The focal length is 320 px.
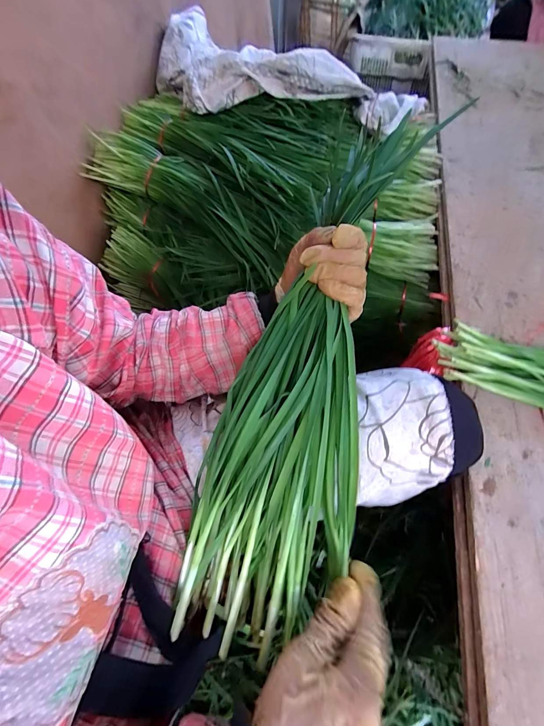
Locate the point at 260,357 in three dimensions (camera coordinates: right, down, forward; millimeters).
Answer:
(-11, -5, 295)

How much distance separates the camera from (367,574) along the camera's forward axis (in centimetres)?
26.4

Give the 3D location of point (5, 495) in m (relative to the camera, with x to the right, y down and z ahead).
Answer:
(-0.130, 0.064, 0.155)

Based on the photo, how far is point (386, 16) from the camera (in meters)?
1.235

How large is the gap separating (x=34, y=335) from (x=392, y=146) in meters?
0.338

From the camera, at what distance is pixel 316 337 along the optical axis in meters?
0.281

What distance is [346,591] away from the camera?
0.224m

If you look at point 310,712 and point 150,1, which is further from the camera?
point 150,1

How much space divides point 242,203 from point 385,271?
0.966 feet

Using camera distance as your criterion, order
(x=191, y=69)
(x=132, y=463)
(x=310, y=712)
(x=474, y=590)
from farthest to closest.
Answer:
(x=191, y=69) → (x=474, y=590) → (x=132, y=463) → (x=310, y=712)

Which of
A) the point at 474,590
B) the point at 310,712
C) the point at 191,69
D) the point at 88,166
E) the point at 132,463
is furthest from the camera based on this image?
the point at 191,69

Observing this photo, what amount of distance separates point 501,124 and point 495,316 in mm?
548

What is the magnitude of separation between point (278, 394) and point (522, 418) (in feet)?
0.946

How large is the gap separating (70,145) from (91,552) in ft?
2.233

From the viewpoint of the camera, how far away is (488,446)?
0.342 meters

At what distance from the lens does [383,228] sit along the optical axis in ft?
1.930

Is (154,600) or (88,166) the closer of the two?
(154,600)

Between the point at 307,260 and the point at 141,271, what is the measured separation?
0.460 m

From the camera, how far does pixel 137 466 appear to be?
0.256m

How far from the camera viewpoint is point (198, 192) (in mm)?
584

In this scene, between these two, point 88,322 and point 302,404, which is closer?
point 88,322

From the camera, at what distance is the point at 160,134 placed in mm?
644

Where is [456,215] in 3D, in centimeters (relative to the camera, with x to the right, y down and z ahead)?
(31.5, -25.2, 54.5)
